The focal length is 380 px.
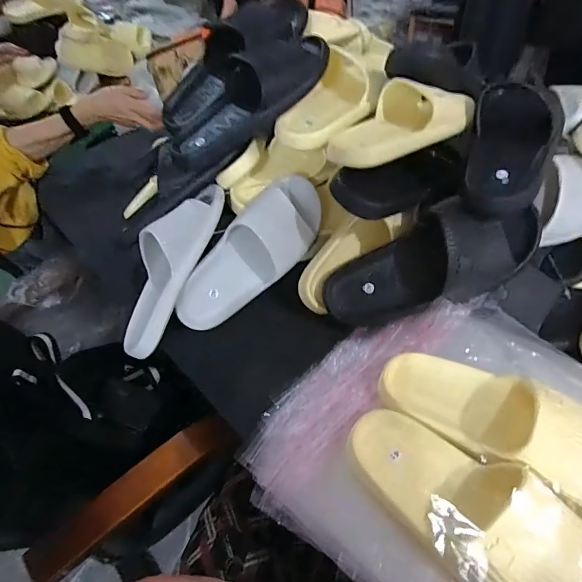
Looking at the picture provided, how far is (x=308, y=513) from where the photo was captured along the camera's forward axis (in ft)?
1.228

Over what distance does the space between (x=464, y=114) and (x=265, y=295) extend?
1.210ft

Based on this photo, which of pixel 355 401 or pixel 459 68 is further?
pixel 459 68

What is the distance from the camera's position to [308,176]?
1.981 ft

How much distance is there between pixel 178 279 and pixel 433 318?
34.2 centimetres

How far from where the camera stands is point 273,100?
53.2 centimetres

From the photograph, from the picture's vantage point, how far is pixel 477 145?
1.756 ft

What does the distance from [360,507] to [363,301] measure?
10.28 inches

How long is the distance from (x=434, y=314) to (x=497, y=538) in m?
0.262

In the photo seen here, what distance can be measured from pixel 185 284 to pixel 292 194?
0.659ft

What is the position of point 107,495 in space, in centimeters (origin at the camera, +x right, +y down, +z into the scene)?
(-27.2, 30.6, 54.5)

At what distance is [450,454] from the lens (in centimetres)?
37.1

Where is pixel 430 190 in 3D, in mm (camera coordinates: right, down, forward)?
(189, -130, 527)

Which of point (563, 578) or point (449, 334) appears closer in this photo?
point (563, 578)

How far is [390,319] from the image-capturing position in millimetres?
520

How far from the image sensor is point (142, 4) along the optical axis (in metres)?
1.645

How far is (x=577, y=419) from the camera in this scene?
13.93 inches

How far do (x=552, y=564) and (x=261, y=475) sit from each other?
27.3cm

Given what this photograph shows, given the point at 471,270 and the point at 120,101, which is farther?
the point at 120,101

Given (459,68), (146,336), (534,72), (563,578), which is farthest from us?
(534,72)

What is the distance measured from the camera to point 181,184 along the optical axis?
1.814 feet

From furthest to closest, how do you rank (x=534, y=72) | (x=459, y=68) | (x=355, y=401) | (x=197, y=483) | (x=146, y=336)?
(x=534, y=72)
(x=197, y=483)
(x=459, y=68)
(x=146, y=336)
(x=355, y=401)

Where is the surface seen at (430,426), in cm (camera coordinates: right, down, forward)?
(14.8, 14.6, 39.2)
